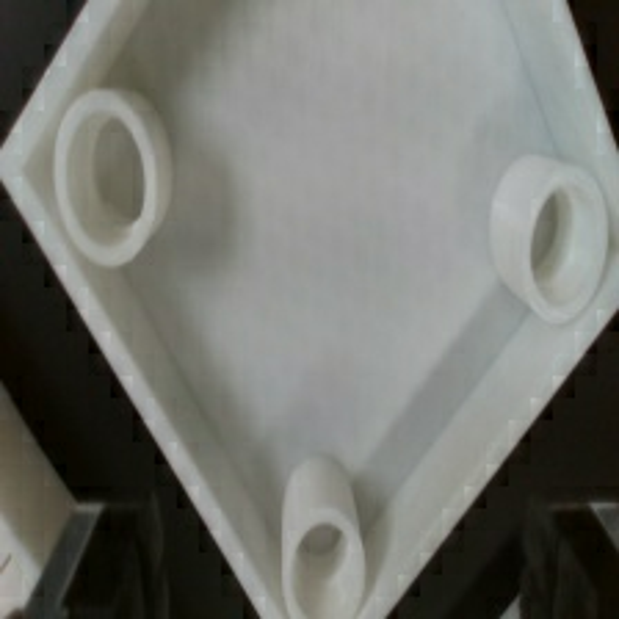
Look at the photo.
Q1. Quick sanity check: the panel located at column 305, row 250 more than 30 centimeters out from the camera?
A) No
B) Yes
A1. A) No

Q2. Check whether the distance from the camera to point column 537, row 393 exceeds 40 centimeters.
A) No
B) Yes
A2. A) No

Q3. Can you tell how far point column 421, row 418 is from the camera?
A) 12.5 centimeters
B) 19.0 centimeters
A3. B) 19.0 centimeters

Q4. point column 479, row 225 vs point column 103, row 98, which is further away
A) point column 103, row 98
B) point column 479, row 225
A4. B) point column 479, row 225

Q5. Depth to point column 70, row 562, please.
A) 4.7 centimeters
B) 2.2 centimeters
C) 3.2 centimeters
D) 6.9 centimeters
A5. D) 6.9 centimeters

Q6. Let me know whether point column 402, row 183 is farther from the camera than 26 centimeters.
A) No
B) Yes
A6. A) No

